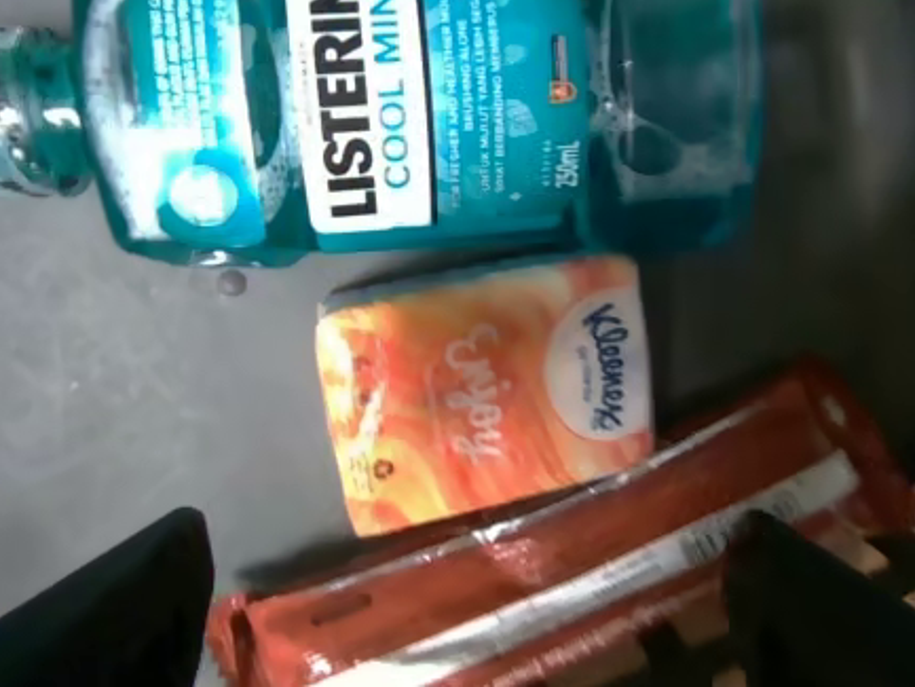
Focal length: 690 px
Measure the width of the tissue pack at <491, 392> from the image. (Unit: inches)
I'd say 3 inches.
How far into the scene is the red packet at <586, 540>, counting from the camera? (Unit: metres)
Maybe 0.16 metres.
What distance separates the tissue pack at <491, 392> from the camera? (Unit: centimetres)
It's roughly 15 centimetres from the lens.
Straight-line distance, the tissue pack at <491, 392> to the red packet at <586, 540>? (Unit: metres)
Just about 0.04 metres.
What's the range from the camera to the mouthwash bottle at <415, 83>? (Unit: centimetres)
It's about 13 centimetres away.
